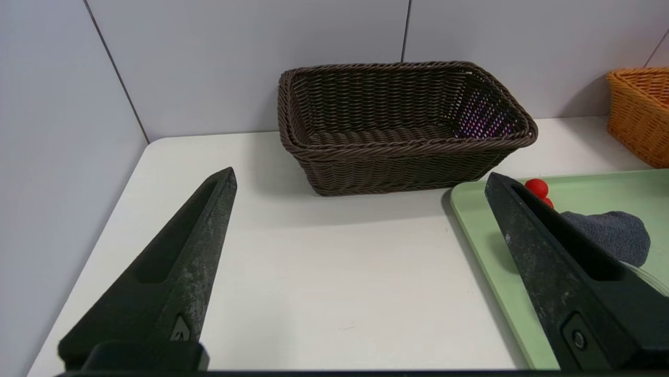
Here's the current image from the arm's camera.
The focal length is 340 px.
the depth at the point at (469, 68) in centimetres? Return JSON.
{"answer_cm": 48.7}
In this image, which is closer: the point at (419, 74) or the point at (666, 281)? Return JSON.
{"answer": "point at (666, 281)"}
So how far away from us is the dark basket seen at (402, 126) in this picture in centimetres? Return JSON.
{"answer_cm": 54.1}
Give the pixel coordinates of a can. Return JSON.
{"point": null}
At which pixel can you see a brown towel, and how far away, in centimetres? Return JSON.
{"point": null, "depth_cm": null}
